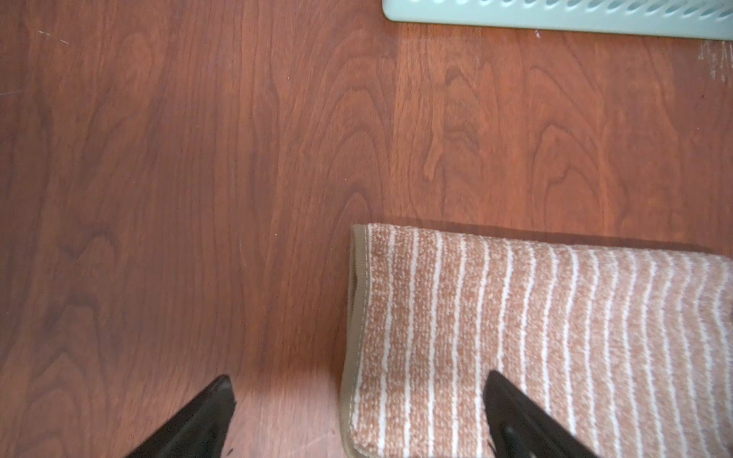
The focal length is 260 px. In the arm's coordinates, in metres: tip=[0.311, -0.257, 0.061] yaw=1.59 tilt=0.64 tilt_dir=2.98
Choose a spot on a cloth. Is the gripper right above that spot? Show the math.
Cloth: pixel (555, 337)
Where the gripper would land: (351, 348)
Offset right in the picture: about 0.119 m
Offset up in the picture: about 0.002 m
Picture right, in the arm's axes = (cos(yaw), sin(yaw)) = (cos(1.59), sin(1.59)) = (-0.019, 1.000)
Picture up, in the arm's axes = (-sin(yaw), cos(yaw)) = (-1.000, -0.019)
Move = offset right * picture right + offset up * picture up = 0.119 * (-0.019, 1.000) + 0.002 * (-1.000, -0.019) = (-0.004, 0.119) m
Goal = tip + move = (0.311, -0.257) + (-0.004, 0.119) = (0.307, -0.138) m
Distance to move = sqrt((-0.004)^2 + 0.119^2) = 0.119 m
Lined up (within 0.02 m)? 0.119 >= 0.02, so no
